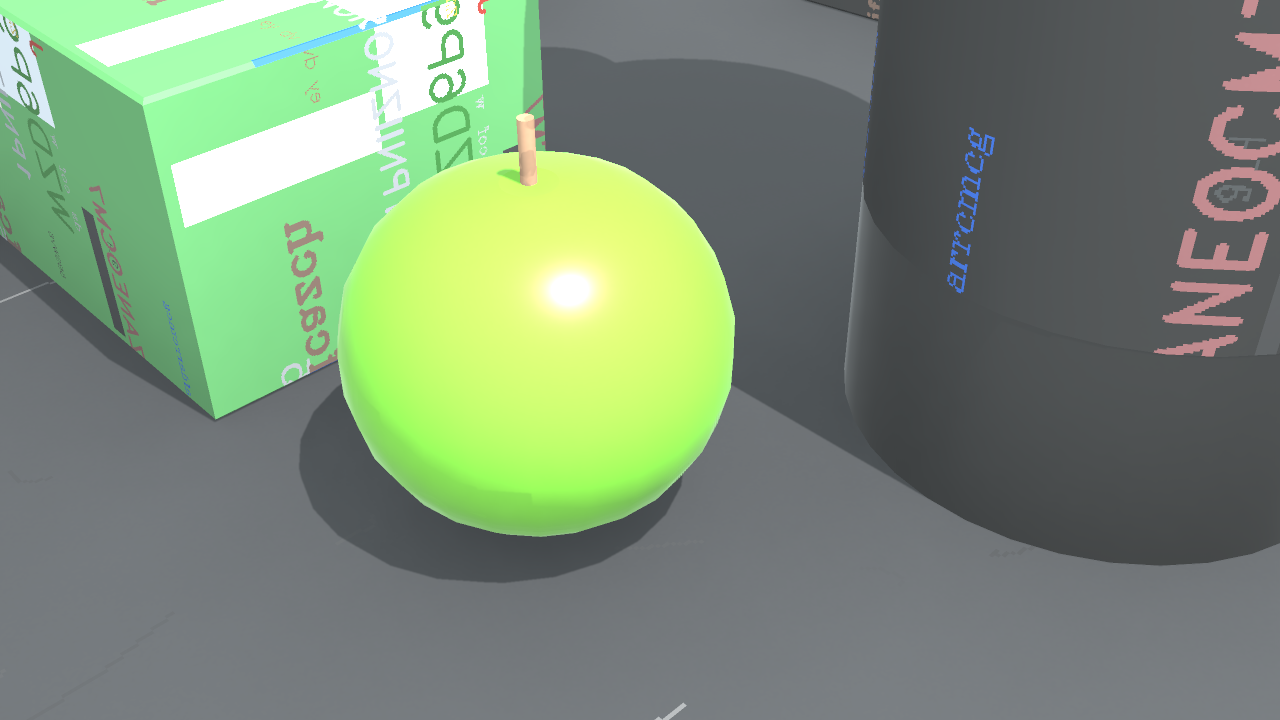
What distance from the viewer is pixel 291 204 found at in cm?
23.9

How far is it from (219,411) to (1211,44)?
169 mm

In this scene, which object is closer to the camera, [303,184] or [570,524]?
[570,524]

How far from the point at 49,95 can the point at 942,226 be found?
151 mm

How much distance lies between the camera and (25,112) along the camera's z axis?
9.98 inches

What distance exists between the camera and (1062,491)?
21.4 centimetres

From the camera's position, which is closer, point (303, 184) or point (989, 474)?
point (989, 474)

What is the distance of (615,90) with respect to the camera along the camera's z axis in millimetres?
357

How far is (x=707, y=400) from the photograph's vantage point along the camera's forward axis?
0.20 metres

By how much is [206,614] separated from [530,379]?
0.07 metres

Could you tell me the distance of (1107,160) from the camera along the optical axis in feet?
0.60

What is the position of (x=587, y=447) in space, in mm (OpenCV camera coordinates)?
(-7, 12, 193)

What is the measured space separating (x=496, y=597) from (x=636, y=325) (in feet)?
0.17

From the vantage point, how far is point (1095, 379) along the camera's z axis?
0.659ft

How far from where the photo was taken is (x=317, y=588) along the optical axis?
0.21 meters

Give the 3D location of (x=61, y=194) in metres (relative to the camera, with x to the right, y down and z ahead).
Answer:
(-0.106, -0.030, 0.258)

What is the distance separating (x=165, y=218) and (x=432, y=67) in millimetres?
54

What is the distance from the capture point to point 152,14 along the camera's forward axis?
0.24 meters

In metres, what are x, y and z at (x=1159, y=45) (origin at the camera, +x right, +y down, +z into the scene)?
(0.063, -0.038, 0.172)

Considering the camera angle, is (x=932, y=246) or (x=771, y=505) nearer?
(x=932, y=246)

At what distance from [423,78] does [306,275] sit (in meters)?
0.04
